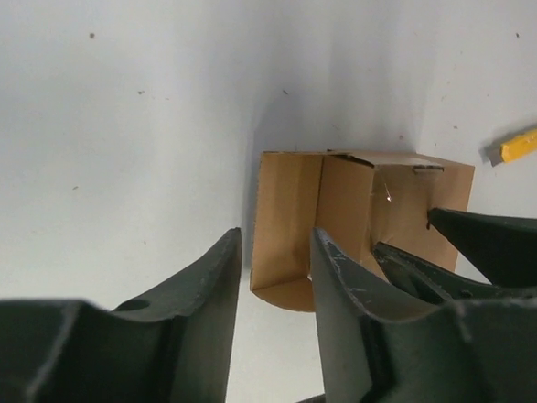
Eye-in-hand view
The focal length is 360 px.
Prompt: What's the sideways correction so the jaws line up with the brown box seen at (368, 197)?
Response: 0.061 metres to the right

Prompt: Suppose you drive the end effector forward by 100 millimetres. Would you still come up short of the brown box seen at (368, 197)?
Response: no

